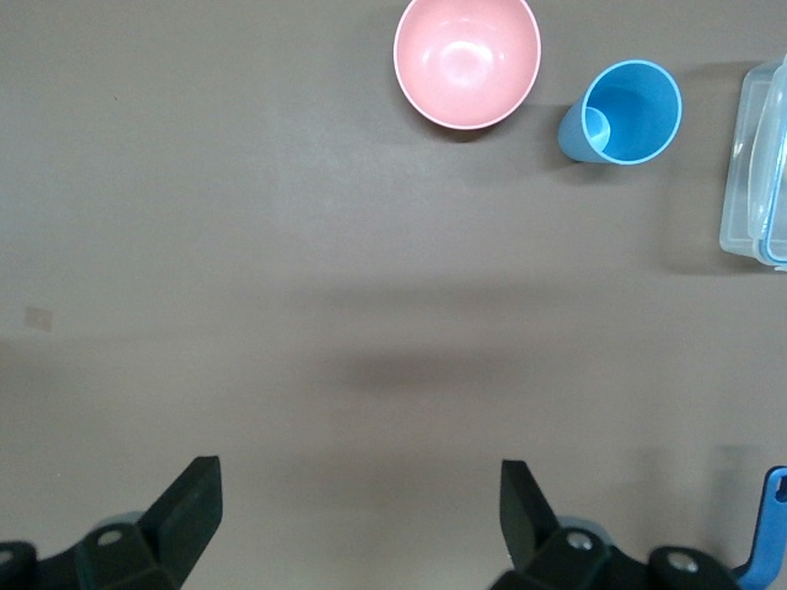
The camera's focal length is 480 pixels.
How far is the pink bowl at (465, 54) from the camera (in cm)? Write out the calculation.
Real span ≈ 13.3 cm
Edges: (395, 64), (539, 64)
Span in the image = 539 - 395 = 144 px
Depth = focal length × real span / span in the image = 480 × 13.3 / 144 = 44.3 cm
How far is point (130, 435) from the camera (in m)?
0.558
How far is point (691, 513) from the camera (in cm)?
56.8
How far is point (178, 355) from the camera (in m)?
0.540
